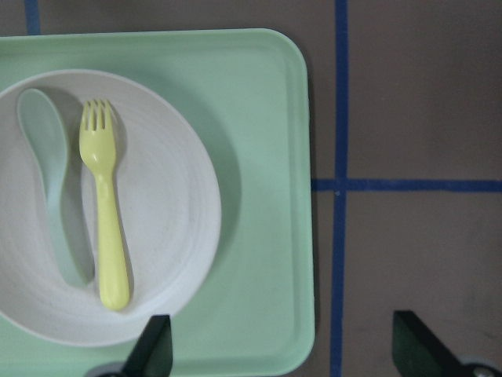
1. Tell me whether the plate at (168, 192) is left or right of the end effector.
left
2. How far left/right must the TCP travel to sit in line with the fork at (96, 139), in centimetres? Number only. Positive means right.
-13
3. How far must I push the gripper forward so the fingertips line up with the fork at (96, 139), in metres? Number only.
0.11
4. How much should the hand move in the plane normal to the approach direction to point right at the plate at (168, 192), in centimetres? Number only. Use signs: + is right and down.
(-8, -4)
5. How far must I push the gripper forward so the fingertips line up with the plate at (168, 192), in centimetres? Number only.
13
